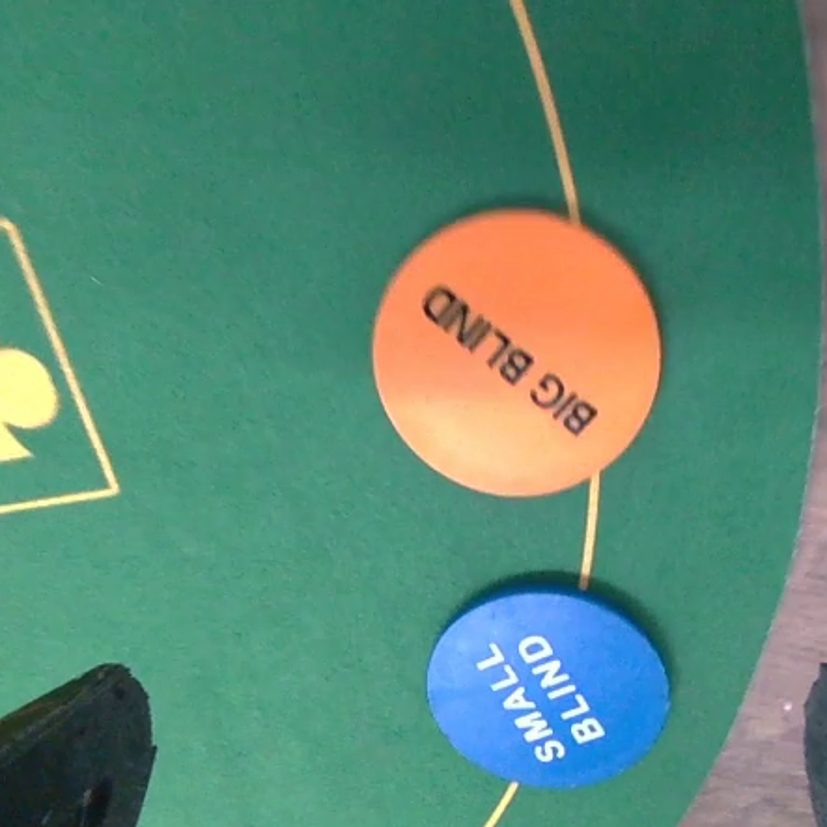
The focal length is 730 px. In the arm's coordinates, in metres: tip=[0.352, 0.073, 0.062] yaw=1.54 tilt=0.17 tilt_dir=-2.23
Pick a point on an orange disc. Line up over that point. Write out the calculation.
Orange disc: pixel (518, 344)
Where the gripper would land: (512, 546)
Offset right in the image: about 0.001 m
Offset up in the image: about 0.040 m
Image right, in the arm's axes = (cos(yaw), sin(yaw)) = (cos(1.54), sin(1.54)) = (0.031, 1.000)
Image up, in the arm's axes = (-sin(yaw), cos(yaw)) = (-1.000, 0.031)
Move = offset right * image right + offset up * image up = 0.001 * (0.031, 1.000) + 0.040 * (-1.000, 0.031) = (-0.040, 0.002) m
Goal = tip + move = (0.352, 0.073) + (-0.040, 0.002) = (0.312, 0.075) m
Distance to move = sqrt((-0.040)^2 + 0.002^2) = 0.040 m
Lined up already (within 0.02 m)? 0.040 >= 0.02, so no
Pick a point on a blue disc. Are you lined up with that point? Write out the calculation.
Blue disc: pixel (547, 686)
Where the gripper would land: (512, 546)
Offset right in the image: about 0.008 m
Offset up in the image: about -0.029 m
Image right, in the arm's axes = (cos(yaw), sin(yaw)) = (cos(1.54), sin(1.54)) = (0.031, 1.000)
Image up, in the arm's axes = (-sin(yaw), cos(yaw)) = (-1.000, 0.031)
Move = offset right * image right + offset up * image up = 0.008 * (0.031, 1.000) + (-0.029) * (-1.000, 0.031) = (0.029, 0.007) m
Goal = tip + move = (0.352, 0.073) + (0.029, 0.007) = (0.381, 0.080) m
Distance to move = sqrt(0.029^2 + 0.007^2) = 0.030 m
Lined up (within 0.02 m)? 0.030 >= 0.02, so no
